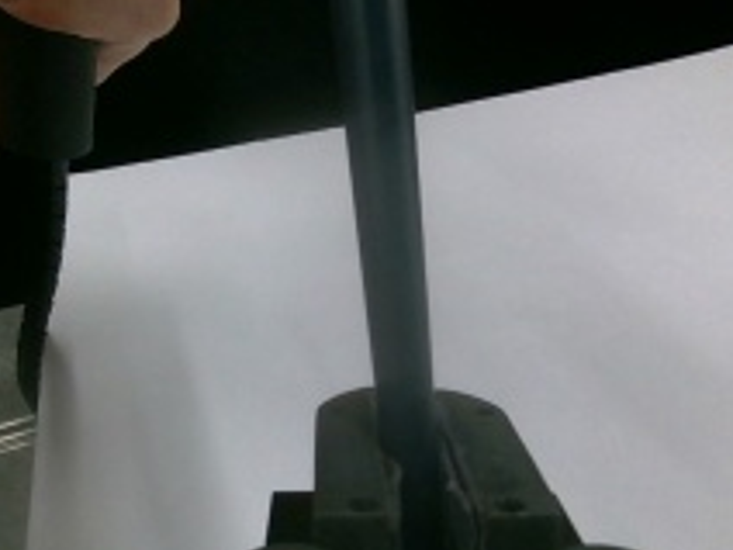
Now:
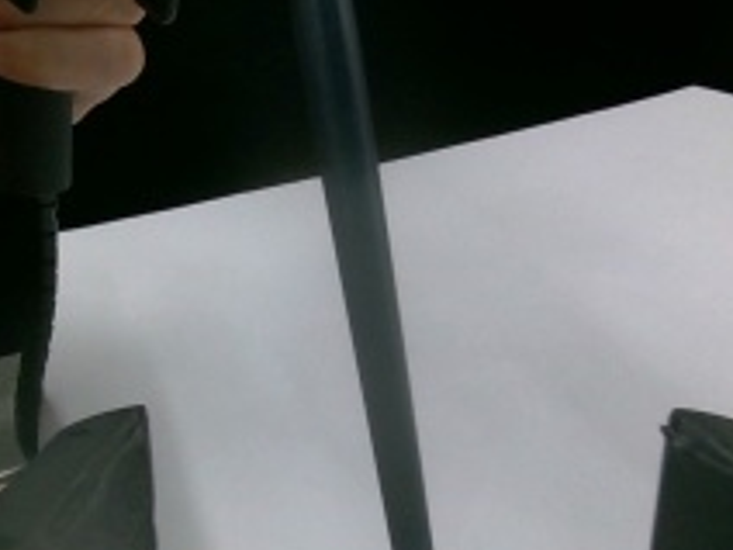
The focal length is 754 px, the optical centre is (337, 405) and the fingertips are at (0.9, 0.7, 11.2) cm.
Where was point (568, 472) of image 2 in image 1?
[584, 435]
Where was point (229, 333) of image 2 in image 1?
[241, 283]
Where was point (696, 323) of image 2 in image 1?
[725, 287]
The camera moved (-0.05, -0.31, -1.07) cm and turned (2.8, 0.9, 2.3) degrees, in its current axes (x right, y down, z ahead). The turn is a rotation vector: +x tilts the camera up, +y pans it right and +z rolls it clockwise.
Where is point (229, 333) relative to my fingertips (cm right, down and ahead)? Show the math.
In image 1: (241, 283)
Lens distortion: small
Without the rotation = (241, 283) rotated by (-2.8, -0.9, -2.3) degrees = (226, 324)
Disparity in y = 324 - 333 = -9 px, too small to triangulate
Depth: about 37.0 cm
Right of the camera = (x - centre x) * depth / focal length = (229 - 337) * 37.0 / 754 = -5.3 cm
Down from the camera = (y - centre y) * depth / focal length = (333 - 405) * 37.0 / 754 = -3.5 cm
Offset = (right, down, depth) - fingertips = (-5.3, -3.5, 37.0) - (0.9, 0.7, 11.2) = (-6.2, -4.2, 25.8) cm
Between the fingers? no
